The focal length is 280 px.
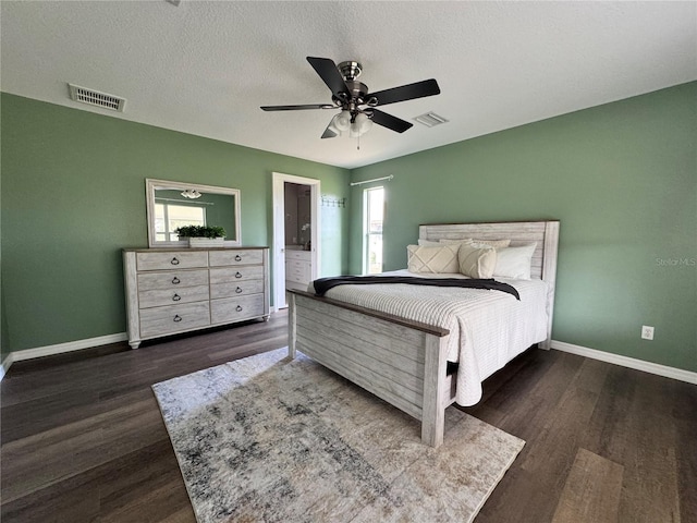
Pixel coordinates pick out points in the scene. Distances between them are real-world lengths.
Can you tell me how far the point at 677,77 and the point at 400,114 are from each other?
211 centimetres

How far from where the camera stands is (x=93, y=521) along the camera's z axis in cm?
113

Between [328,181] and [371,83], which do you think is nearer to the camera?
[371,83]

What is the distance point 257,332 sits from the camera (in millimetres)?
3322

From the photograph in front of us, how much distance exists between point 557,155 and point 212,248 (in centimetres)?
389

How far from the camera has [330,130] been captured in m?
2.39

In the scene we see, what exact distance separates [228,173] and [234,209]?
48 cm

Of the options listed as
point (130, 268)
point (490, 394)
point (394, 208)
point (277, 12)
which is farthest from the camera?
point (394, 208)

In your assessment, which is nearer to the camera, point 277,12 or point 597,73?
point 277,12

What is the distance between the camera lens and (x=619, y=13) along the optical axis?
1.53 m

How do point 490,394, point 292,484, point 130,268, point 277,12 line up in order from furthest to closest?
1. point 130,268
2. point 490,394
3. point 277,12
4. point 292,484

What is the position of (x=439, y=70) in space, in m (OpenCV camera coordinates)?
(0.68, -1.43, 2.07)

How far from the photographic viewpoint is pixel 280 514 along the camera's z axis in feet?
3.77

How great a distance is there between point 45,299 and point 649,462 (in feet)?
15.4

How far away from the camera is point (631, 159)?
2424mm

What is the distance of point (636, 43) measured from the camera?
5.77ft

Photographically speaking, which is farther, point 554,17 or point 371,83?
point 371,83

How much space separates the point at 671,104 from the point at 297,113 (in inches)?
125

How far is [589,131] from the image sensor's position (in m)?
2.62

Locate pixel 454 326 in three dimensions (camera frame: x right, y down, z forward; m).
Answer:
(0.60, 0.37, 1.56)

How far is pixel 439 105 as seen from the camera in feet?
8.55

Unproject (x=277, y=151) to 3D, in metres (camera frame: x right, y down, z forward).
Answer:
(-1.06, -1.62, 4.10)

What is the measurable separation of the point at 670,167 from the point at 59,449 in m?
4.64
